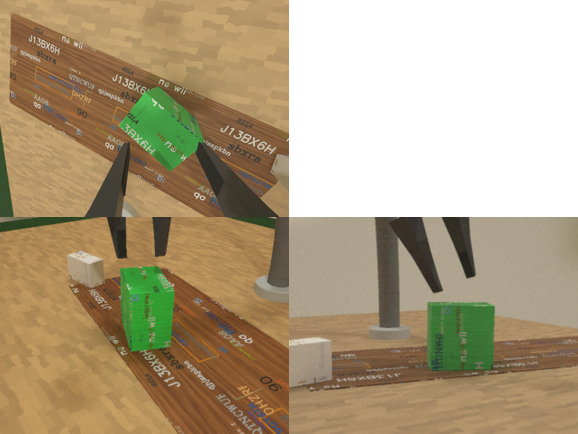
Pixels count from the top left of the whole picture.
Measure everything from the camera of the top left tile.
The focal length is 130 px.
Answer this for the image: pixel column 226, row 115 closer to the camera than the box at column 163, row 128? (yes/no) no
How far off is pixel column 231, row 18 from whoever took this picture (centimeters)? I'd say 19.0cm.
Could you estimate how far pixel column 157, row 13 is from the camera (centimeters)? 21.5cm.
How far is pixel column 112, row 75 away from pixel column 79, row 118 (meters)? Estimated: 0.145m.
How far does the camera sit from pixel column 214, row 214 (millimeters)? It's about 276mm away.
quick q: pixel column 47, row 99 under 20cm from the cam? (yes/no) no
